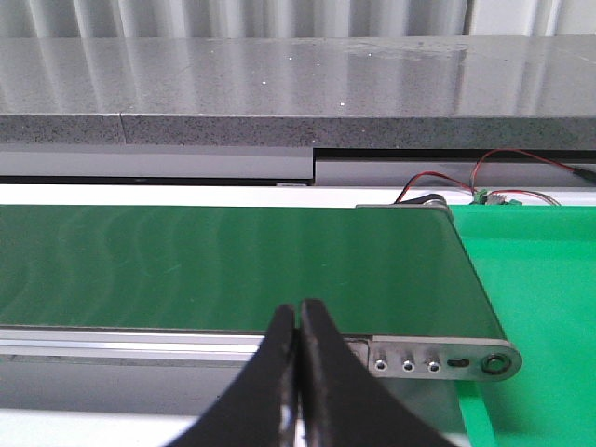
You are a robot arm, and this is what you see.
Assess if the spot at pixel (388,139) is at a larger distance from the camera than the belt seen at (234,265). yes
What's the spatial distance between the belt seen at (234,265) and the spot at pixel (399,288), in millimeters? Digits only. 112
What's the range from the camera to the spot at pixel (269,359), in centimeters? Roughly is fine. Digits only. 8
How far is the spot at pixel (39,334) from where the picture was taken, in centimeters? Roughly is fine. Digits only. 27
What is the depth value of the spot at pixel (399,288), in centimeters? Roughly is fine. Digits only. 29
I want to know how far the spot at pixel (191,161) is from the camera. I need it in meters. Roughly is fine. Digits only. 0.59
